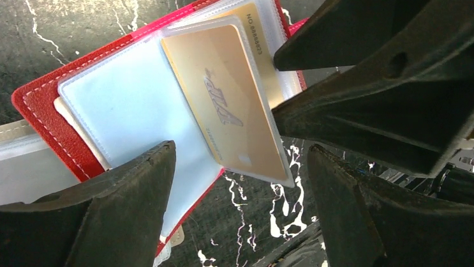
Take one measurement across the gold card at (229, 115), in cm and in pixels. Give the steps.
Actual size ≈ 8.0 cm
Edges: (197, 31), (252, 173)
Apparent size = sqrt((252 - 197)^2 + (173 - 31)^2) = 152 px
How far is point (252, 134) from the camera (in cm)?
13.7
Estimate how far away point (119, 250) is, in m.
0.08
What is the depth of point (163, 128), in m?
0.14
